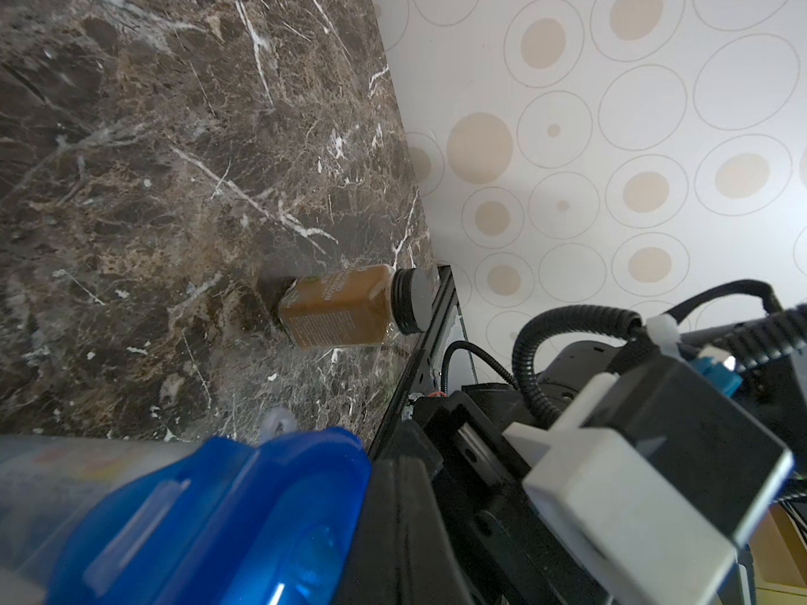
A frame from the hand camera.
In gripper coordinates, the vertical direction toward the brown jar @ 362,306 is down.
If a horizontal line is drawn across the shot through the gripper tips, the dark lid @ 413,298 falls above it.
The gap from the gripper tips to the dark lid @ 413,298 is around 0.159 meters.
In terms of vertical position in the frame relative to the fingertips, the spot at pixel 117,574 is further down.
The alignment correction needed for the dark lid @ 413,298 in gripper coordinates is 0.012 meters right and 0.047 meters down.
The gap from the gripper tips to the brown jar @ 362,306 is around 0.166 meters.
